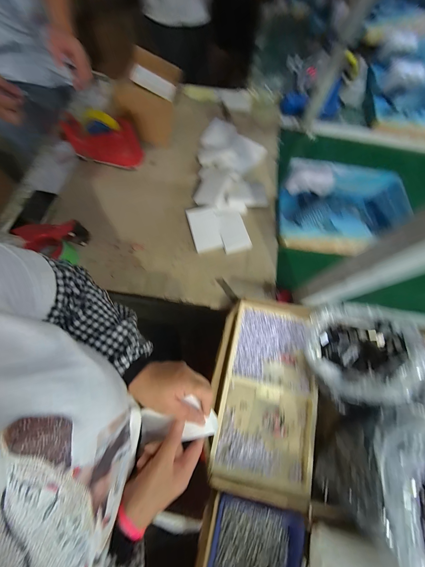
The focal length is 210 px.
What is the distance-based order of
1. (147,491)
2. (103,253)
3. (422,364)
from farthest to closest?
(103,253) > (422,364) > (147,491)

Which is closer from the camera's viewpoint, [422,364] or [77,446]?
[77,446]

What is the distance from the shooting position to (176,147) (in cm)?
67.1

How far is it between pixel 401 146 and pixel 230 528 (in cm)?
113.9

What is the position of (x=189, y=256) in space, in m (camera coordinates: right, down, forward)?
(-0.059, -0.077, 0.562)

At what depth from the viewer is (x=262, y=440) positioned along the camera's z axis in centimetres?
43.1

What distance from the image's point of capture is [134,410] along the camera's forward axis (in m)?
0.299

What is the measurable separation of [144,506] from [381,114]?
3.866ft

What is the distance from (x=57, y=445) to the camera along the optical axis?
17.8cm

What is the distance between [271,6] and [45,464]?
1747mm

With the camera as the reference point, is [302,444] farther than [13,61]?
No

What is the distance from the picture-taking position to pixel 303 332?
18.47 inches

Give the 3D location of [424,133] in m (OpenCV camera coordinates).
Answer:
(0.736, -0.524, 0.676)

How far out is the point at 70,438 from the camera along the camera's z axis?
18.7 centimetres

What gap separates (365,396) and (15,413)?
487 millimetres

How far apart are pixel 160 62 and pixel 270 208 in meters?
0.673

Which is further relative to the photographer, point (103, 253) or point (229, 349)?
point (103, 253)

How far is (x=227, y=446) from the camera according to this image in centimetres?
42.8

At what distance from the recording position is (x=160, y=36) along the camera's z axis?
0.888m

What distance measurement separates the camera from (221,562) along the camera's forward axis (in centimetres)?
36.5

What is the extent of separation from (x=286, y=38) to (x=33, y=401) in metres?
1.529

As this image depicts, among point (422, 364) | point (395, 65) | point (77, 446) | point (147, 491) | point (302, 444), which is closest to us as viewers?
point (77, 446)

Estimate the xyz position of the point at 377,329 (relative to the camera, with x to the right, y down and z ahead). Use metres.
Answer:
(0.357, 0.096, 0.443)
